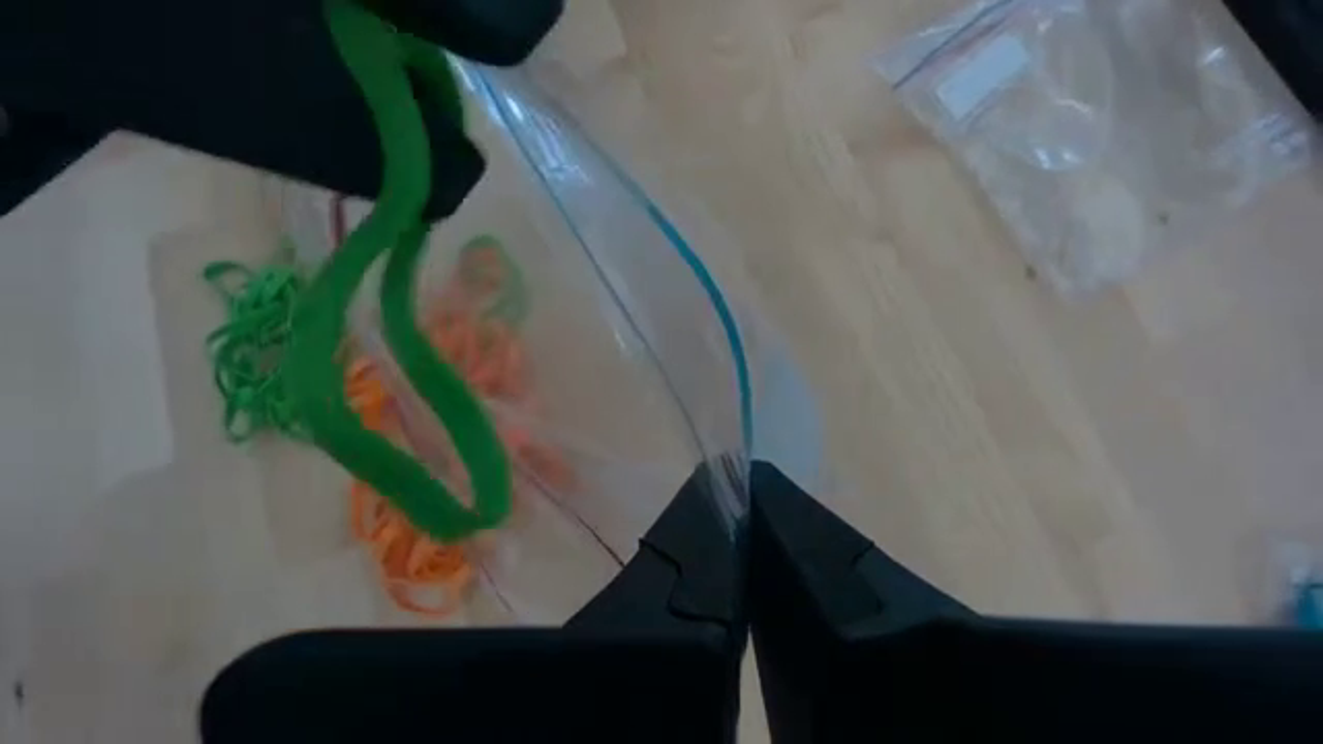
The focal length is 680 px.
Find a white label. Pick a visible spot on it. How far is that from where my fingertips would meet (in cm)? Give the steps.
Where the fingertips would meet: pixel (733, 489), depth: about 10.9 cm
White label: pixel (999, 63), depth: about 34.7 cm
Ahead = object depth - fingertip depth = 34.7 - 10.9 = 23.8 cm
Right of the fingertips: about 16.2 cm
Down from the fingertips: about -18.1 cm
Distance = sqrt(ahead^2 + right^2 + down^2) = sqrt(23.8^2 + 16.2^2 + (-18.1)^2) = 34.0 cm
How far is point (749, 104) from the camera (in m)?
0.37
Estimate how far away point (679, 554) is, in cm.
7.1
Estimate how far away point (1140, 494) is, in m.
0.29
